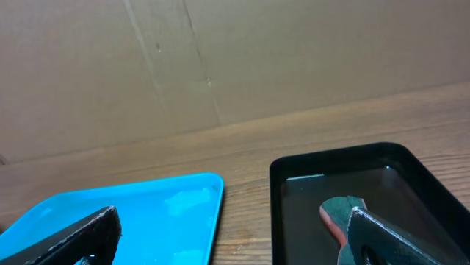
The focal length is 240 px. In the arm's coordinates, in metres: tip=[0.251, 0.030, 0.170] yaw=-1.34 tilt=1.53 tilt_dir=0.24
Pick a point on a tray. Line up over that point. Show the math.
Tray: pixel (169, 207)
Spot straight below the gripper: below the image
Gap right in the image ≈ -0.161 m
Gap up in the image ≈ 0.230 m
Image right, in the arm's axes = (cos(yaw), sin(yaw)) = (cos(-1.34), sin(-1.34)) = (0.229, -0.973)
Image up, in the arm's axes = (-sin(yaw), cos(yaw)) = (0.973, 0.229)
Move = gap right × image right + gap up × image up = -0.161 × (0.229, -0.973) + 0.230 × (0.973, 0.229) = (0.187, 0.209) m
New position = tip + move = (0.251, 0.030) + (0.187, 0.209) = (0.438, 0.239) m
Distance to move = √(0.187² + 0.209²) = 0.280 m
Already lined up (within 0.02 m)? 0.280 ≥ 0.02, so no
